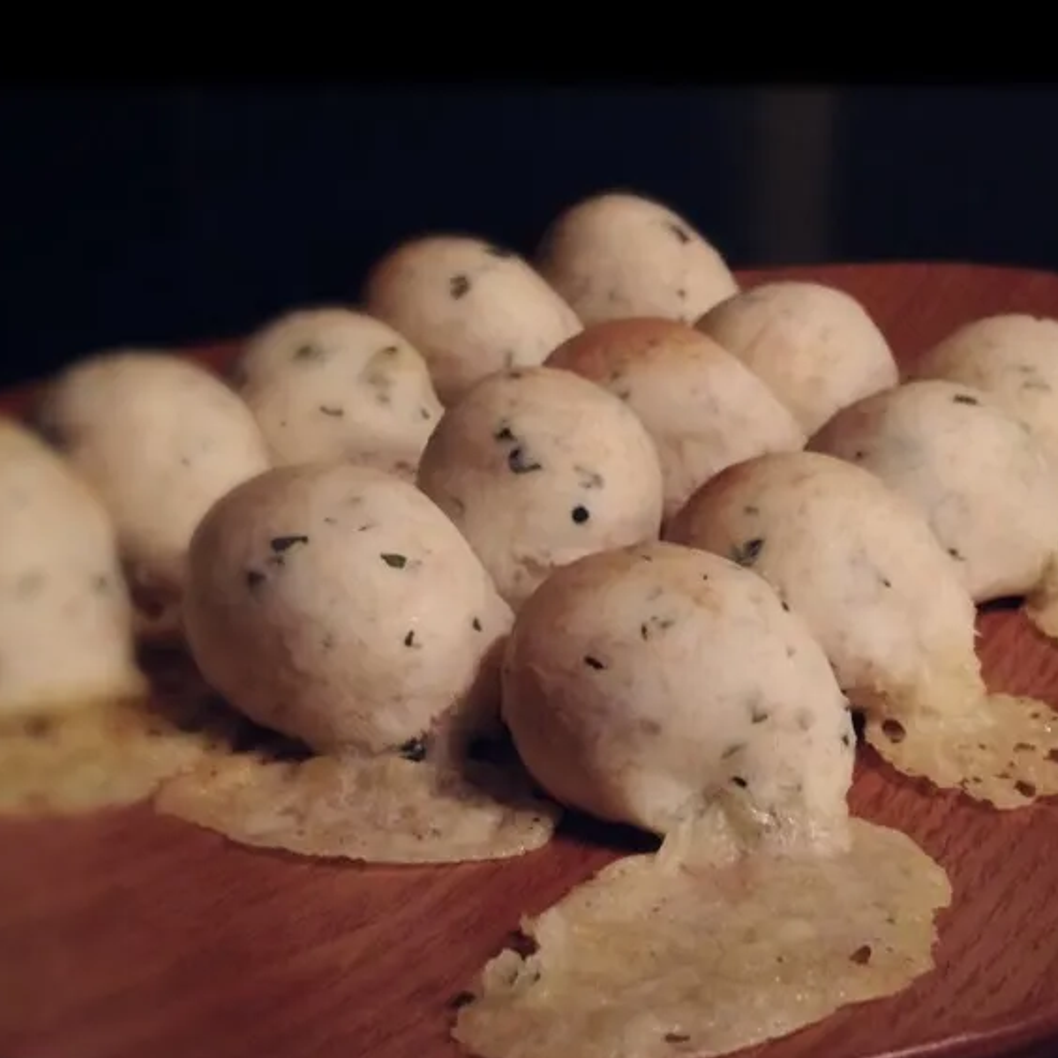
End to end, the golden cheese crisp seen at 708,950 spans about 6 cm.
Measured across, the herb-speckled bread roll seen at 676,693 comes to 4 cm.
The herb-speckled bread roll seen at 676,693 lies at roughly 35 cm from the camera.
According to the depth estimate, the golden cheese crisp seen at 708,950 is 33 cm from the camera.
